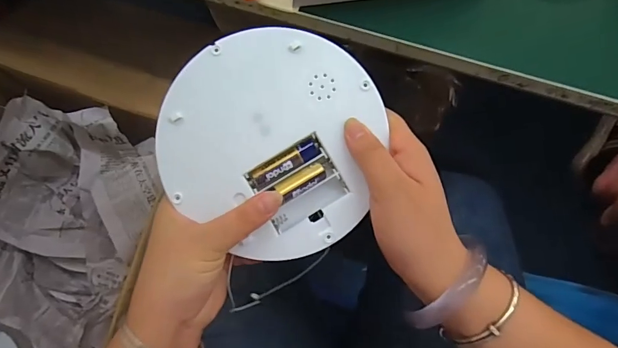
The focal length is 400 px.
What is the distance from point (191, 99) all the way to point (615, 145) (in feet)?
3.481

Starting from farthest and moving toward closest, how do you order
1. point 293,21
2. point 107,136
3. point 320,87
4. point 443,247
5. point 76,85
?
1. point 107,136
2. point 76,85
3. point 293,21
4. point 320,87
5. point 443,247

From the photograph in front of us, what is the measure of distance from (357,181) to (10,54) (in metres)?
0.451

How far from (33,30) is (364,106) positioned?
50.3 cm

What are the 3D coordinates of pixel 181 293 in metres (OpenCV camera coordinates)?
(-0.075, 0.070, 0.236)

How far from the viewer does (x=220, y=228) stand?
24.6 centimetres

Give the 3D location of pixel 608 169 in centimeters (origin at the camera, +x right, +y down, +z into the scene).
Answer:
(69.1, -1.3, 98.9)

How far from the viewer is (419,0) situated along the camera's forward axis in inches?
14.26

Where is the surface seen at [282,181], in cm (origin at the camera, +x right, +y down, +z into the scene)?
(-1.8, 0.5, 26.6)

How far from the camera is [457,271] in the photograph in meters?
0.247

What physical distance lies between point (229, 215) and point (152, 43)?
40.3 centimetres

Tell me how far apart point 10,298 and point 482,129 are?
98.2cm

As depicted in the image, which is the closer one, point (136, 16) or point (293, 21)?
point (293, 21)

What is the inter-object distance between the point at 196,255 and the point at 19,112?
1.366ft

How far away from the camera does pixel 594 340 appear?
271 mm

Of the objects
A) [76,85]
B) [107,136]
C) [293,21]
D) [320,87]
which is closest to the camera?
[320,87]

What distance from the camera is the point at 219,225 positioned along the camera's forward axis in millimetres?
247

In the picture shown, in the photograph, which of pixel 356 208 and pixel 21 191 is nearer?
pixel 356 208

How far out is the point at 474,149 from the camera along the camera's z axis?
99.2 centimetres

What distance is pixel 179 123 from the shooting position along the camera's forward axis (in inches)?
10.24

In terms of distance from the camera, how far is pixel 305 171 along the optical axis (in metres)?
0.269

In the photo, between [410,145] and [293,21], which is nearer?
[410,145]

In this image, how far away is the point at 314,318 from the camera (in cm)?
46.5
